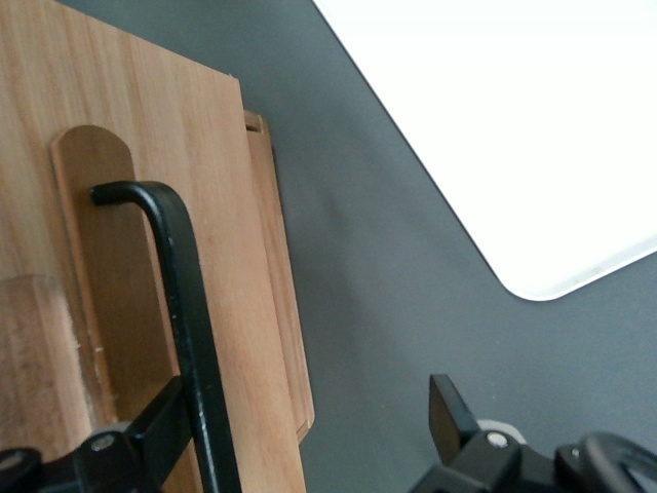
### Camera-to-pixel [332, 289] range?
42.5 cm

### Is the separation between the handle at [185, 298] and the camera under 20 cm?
Yes

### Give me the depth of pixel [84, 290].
13.4 cm

